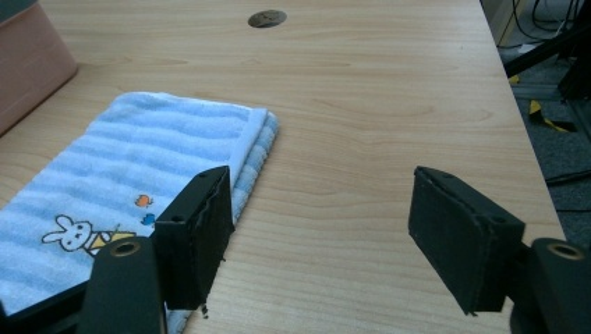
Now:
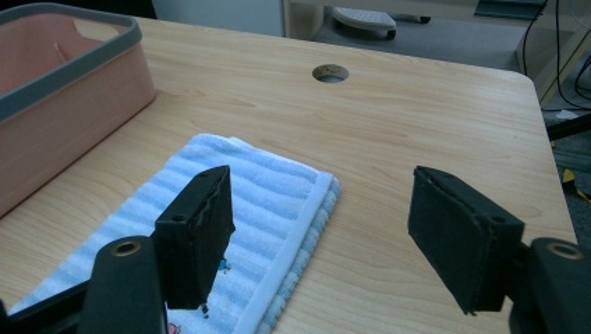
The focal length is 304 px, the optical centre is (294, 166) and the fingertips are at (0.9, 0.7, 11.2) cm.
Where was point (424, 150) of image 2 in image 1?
[370, 76]
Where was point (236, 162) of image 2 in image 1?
[163, 115]
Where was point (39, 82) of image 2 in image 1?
out of view
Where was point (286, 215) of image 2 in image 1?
[219, 158]
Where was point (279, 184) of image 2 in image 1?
[210, 129]
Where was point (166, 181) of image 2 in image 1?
[85, 147]
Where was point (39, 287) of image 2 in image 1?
out of view
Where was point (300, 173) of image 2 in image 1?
[230, 113]
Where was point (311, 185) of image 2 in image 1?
[243, 123]
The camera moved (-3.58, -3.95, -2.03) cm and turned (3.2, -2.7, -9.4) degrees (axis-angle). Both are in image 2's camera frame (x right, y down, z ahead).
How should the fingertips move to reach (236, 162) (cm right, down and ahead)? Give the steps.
Same point in image 1: (163, 115)
Lens distortion: small
Corrected for the turn = (163, 115) rotated by (-3.2, 2.7, 9.4) degrees = (189, 114)
Shift in y = 114 - 162 = -48 px
Pixels from centre = 114 - 166 = -52 px
Depth = (focal length * move down - pixels from centre * move ahead) / shift = (304 * (-3.95) - (-52) * (-2.03)) / (-48) = (-1200.8 - 105.56) / (-48) = -1306.36 / (-48) = 27.2 cm
Right of the camera = (x - centre x) * depth / focal length = (236 - 294) * 27.2 / 304 = -5.2 cm
Down from the camera = (y - centre y) * depth / focal length = (162 - 166) * 27.2 / 304 = -0.4 cm
Offset = (right, down, depth) - fingertips = (-5.2, -0.4, 27.2) - (0.9, 0.7, 11.2) = (-6.1, -1.1, 16.0) cm
If I closed now, would that point be between the fingertips? no
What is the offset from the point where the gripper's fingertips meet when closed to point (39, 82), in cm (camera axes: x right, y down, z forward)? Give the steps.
Same point in image 1: out of view, so can't triangulate
Depth: about 24.7 cm
Right of the camera: about -21.0 cm
Down from the camera: about -6.9 cm
Offset = (right, down, depth) - fingertips = (-21.0, -6.9, 24.7) - (0.9, 0.7, 11.2) = (-21.9, -7.6, 13.5) cm
If I closed now, would that point be between the fingertips? no
